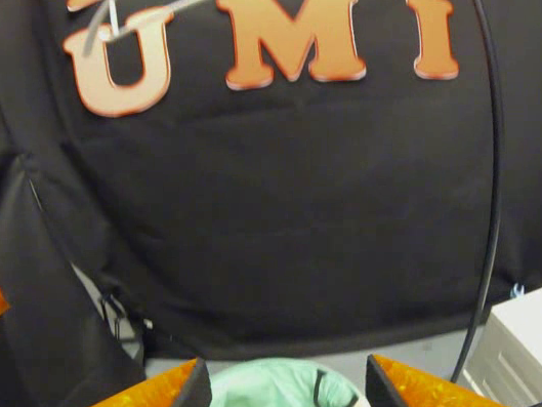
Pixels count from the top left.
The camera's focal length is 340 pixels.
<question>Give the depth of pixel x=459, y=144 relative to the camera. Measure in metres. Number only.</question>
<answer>0.835</answer>
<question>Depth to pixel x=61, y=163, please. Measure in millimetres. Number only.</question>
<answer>824</answer>
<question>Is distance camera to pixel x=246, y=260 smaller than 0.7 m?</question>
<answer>no</answer>
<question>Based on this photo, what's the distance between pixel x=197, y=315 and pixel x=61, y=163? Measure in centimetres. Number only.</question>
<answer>73.0</answer>
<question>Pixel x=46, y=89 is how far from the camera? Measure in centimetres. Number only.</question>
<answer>72.7</answer>
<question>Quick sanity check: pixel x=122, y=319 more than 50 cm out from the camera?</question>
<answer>yes</answer>
